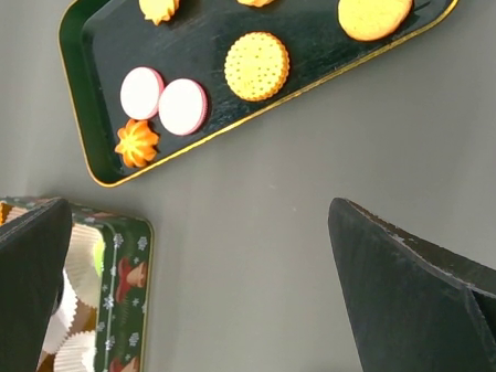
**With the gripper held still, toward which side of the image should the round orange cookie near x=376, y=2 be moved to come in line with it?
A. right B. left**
B. left

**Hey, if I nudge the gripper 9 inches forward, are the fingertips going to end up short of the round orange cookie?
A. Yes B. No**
B. No

